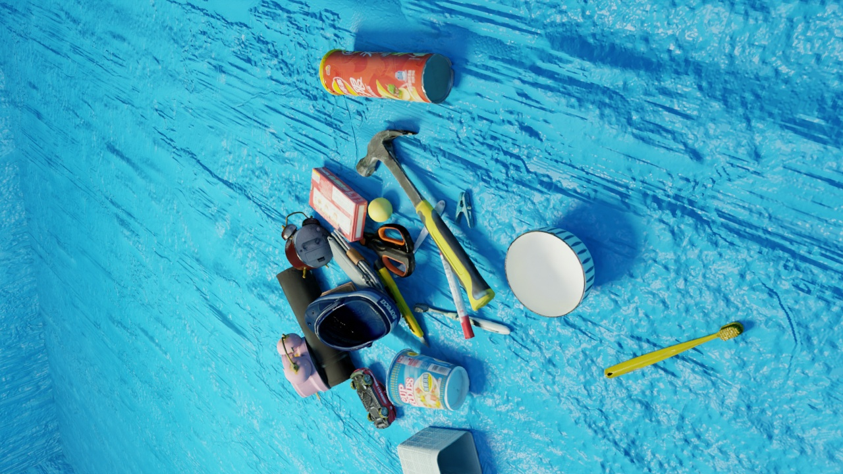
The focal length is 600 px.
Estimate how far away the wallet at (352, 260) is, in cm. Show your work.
Edge pixels: (333, 230), (383, 291)
True span parallel to the image plane: about 13.9 cm
Span in the image = sqrt((383 - 333)^2 + (291 - 230)^2) = 79 px
Depth = focal length * true span / span in the image = 600 * 13.9 / 79 = 105.6 cm
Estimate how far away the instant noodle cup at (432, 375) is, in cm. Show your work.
Edge pixels: (386, 379), (469, 379)
True span parallel to the image plane: about 13.6 cm
Span in the image = 469 - 386 = 83 px
Depth = focal length * true span / span in the image = 600 * 13.6 / 83 = 98.3 cm
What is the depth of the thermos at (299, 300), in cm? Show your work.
Edge pixels: (292, 267), (341, 383)
True span parallel to the image plane: about 24.8 cm
Span in the image = sqrt((341 - 292)^2 + (383 - 267)^2) = 126 px
Depth = focal length * true span / span in the image = 600 * 24.8 / 126 = 118.1 cm
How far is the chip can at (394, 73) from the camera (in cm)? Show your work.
Edge pixels: (319, 74), (453, 79)
True span parallel to the image plane: about 20.0 cm
Span in the image = sqrt((453 - 319)^2 + (79 - 74)^2) = 134 px
Depth = focal length * true span / span in the image = 600 * 20.0 / 134 = 89.6 cm
